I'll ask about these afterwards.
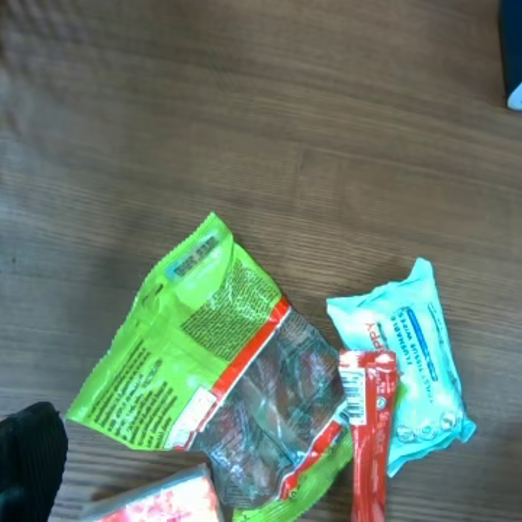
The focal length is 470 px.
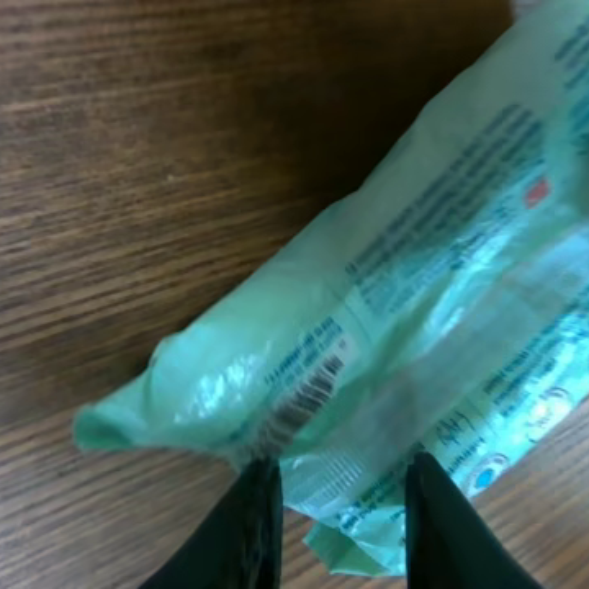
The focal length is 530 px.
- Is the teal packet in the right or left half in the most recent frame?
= right
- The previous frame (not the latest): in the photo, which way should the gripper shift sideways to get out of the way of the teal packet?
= left
